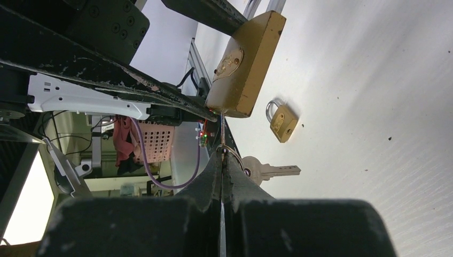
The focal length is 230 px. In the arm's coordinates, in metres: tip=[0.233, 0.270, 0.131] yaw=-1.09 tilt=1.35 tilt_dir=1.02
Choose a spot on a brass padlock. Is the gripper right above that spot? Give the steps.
Brass padlock: pixel (283, 120)
Going straight down, the gripper lands at: (356, 154)
Gap right in the picture ≈ -0.086 m
Gap up in the picture ≈ 0.041 m
Picture right, in the arm's axes = (cos(yaw), sin(yaw)) = (cos(-1.09), sin(-1.09)) = (0.462, -0.887)
Picture up, in the arm's axes = (-sin(yaw), cos(yaw)) = (0.887, 0.462)
Move = gap right × picture right + gap up × picture up = -0.086 × (0.462, -0.887) + 0.041 × (0.887, 0.462) = (-0.003, 0.095) m
Target = tip + move = (0.233, 0.270) + (-0.003, 0.095) = (0.230, 0.365) m
Distance to move = √((-0.003)² + 0.095²) = 0.095 m
Lined up (within 0.02 m)? 0.095 ≥ 0.02, so no
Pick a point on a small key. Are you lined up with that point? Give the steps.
Small key: pixel (260, 171)
Going straight down, the gripper lands at: (356, 154)
Gap right in the picture ≈ 0.015 m, after correcting for the viewing angle (in raw pixels, the point is left of the landing spot)
Gap up in the picture ≈ -0.009 m
Picture right, in the arm's axes = (cos(yaw), sin(yaw)) = (cos(-1.09), sin(-1.09)) = (0.462, -0.887)
Picture up, in the arm's axes = (-sin(yaw), cos(yaw)) = (0.887, 0.462)
Move = gap right × picture right + gap up × picture up = 0.015 × (0.462, -0.887) + (-0.009) × (0.887, 0.462) = (-0.001, -0.017) m
Target = tip + move = (0.233, 0.270) + (-0.001, -0.017) = (0.232, 0.253) m
Distance to move = √((-0.001)² + (-0.017)²) = 0.017 m
Lined up (within 0.02 m)? 0.017 < 0.02, so yes
